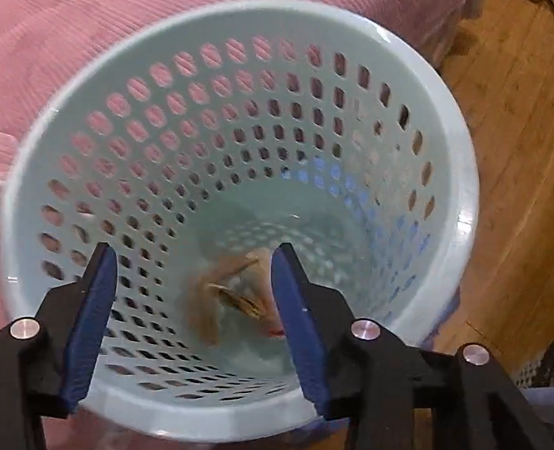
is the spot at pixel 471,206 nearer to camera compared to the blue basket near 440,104 Yes
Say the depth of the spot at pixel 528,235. Roughly 81.1 centimetres from the viewpoint.
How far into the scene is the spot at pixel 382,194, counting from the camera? Maybe 29.5 centimetres.
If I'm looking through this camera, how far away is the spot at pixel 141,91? It's about 27.0 centimetres away.
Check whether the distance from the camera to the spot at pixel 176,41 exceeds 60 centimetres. No
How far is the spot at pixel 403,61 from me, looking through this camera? That's 20.1 centimetres.
